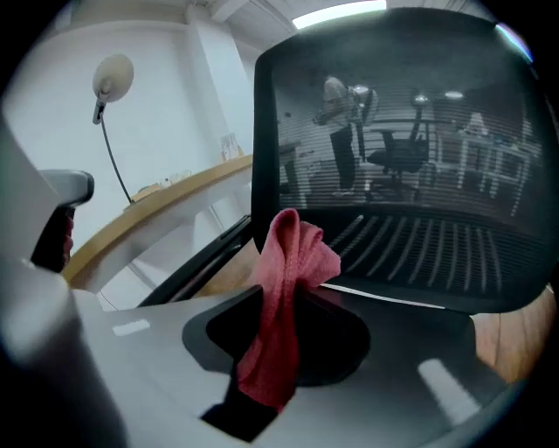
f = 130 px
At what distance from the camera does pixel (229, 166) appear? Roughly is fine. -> 26 cm
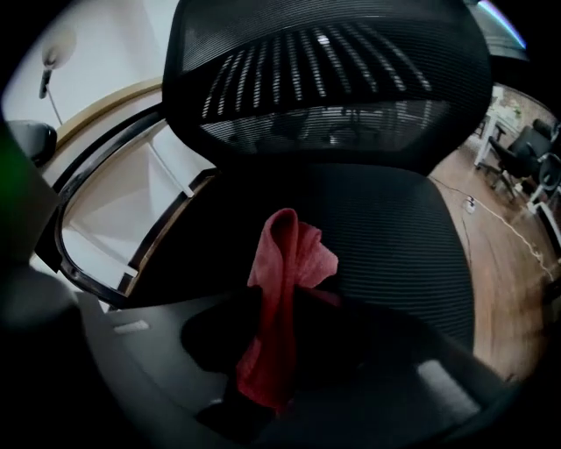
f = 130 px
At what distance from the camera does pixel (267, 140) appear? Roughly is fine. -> 21 cm
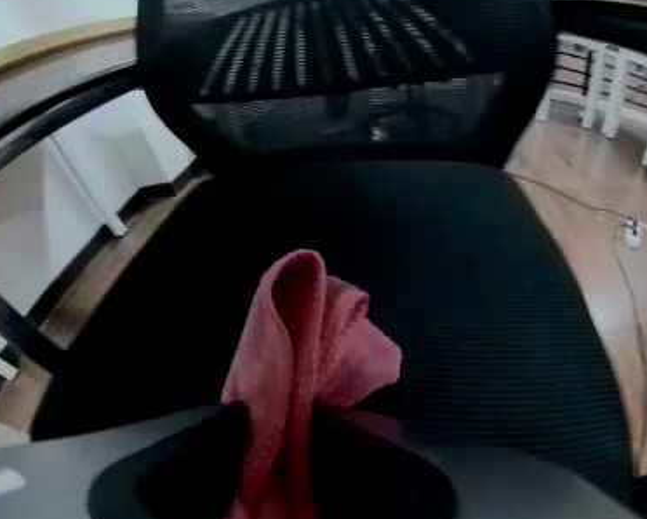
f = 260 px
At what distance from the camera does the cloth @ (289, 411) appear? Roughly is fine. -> 9 cm
